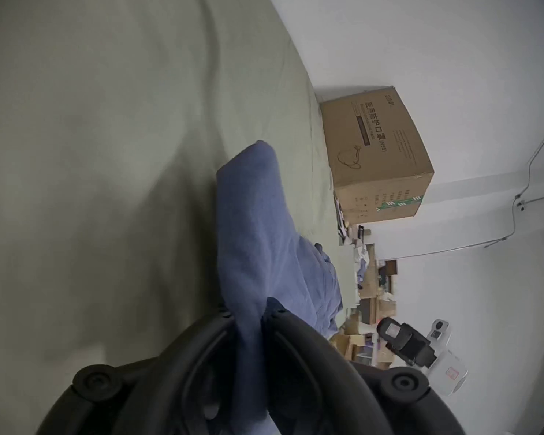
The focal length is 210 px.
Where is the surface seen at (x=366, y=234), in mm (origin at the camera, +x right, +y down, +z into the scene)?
(1428, 264, 2944)

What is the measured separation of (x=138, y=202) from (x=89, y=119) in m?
0.051

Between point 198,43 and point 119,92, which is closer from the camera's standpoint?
point 119,92

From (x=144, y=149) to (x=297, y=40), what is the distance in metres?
1.057

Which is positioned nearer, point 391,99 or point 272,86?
point 272,86

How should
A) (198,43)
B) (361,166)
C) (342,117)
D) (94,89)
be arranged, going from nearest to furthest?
1. (94,89)
2. (198,43)
3. (361,166)
4. (342,117)

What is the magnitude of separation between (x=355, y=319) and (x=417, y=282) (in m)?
1.716

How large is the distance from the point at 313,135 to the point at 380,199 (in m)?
0.605

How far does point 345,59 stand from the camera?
0.832 metres

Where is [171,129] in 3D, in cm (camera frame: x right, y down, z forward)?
(-6.4, -5.6, 11.4)

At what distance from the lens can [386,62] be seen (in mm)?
802

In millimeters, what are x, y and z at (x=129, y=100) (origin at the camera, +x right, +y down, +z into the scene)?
(-79, -66, 86)

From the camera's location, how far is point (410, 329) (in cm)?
25.8

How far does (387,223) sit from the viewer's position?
284.0cm

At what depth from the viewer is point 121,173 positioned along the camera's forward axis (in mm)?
83

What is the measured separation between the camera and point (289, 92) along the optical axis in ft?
1.404

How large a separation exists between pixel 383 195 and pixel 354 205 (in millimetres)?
170

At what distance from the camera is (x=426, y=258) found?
8.679 ft

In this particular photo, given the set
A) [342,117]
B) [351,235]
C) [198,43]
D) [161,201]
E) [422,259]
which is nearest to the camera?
[161,201]

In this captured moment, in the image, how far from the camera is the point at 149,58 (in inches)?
3.65

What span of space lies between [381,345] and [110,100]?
10.330 ft

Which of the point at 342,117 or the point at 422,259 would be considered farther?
the point at 422,259

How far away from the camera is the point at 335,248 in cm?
75.4
